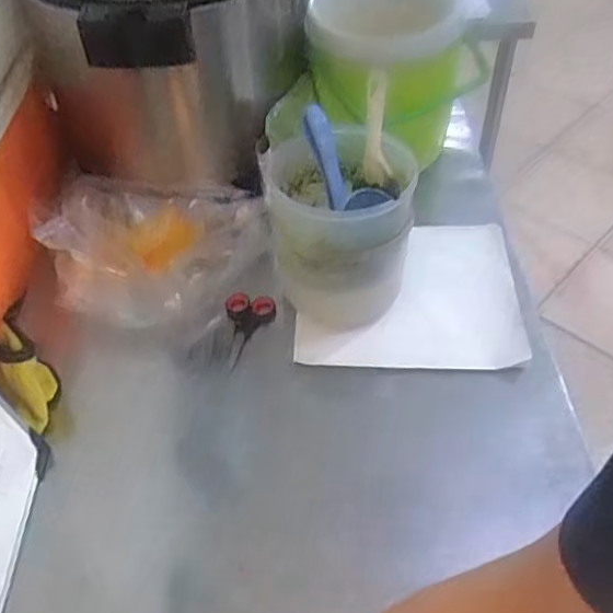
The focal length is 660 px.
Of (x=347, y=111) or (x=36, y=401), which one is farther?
(x=347, y=111)

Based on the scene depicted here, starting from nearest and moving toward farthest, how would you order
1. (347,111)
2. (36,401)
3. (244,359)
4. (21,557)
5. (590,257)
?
(21,557) → (36,401) → (244,359) → (347,111) → (590,257)

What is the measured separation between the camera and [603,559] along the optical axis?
1.092 ft

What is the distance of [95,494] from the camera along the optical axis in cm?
72.3

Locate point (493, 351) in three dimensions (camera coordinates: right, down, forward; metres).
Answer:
(0.257, 0.062, 0.907)

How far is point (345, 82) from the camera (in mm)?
960

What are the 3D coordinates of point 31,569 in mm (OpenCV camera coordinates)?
(-273, 261, 657)

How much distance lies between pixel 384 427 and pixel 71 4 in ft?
2.004

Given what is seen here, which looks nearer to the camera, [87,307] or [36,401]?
[36,401]

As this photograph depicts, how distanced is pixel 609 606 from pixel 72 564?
528mm

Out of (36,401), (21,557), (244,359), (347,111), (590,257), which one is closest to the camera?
(21,557)

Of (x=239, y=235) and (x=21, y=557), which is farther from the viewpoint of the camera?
(x=239, y=235)

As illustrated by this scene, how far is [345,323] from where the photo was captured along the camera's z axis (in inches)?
32.36

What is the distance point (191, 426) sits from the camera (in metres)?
0.777

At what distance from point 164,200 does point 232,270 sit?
162 millimetres

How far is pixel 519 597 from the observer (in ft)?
1.130

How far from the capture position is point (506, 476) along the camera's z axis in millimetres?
711

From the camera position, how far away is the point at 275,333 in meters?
0.835

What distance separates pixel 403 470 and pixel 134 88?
564 mm

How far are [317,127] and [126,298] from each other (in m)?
0.318

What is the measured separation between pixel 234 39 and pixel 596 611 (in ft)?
2.663

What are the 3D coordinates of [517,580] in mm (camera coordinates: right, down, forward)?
(111, 144, 349)

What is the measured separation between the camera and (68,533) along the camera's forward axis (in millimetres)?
688
